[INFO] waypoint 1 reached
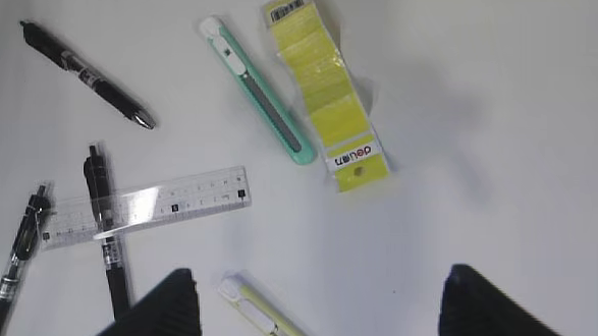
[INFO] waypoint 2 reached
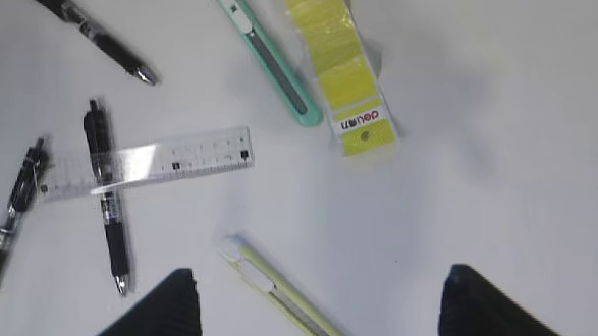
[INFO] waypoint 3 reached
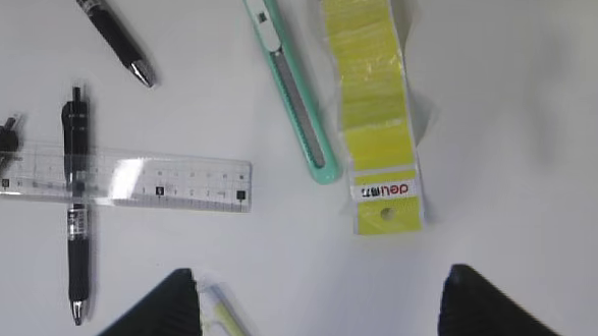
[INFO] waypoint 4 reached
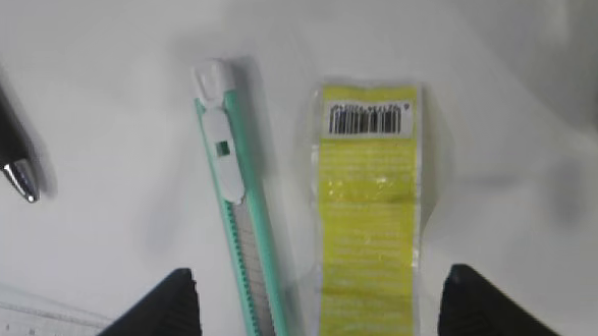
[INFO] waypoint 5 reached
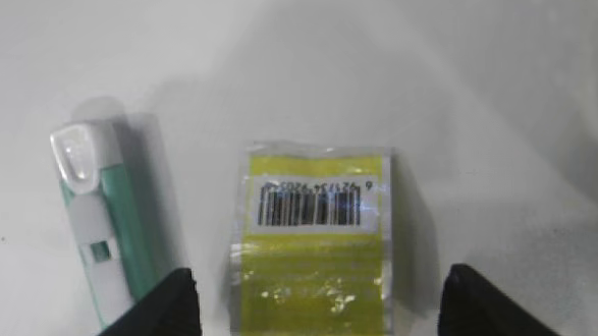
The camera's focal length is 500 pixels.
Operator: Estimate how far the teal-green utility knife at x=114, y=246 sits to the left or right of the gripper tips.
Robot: left: 1.9 inches
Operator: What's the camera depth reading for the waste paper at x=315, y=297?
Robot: 4.6 inches
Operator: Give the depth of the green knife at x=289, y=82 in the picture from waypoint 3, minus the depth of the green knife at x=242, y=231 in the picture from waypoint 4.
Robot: 3.6 inches
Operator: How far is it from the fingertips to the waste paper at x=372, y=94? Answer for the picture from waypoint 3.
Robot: 6.5 inches
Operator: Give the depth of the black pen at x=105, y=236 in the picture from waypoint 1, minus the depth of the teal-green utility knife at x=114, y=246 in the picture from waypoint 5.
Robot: 9.8 inches
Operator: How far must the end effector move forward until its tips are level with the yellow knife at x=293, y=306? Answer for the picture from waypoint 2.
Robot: 6.6 inches
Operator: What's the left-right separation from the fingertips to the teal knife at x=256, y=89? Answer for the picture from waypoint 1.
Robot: left: 1.5 inches
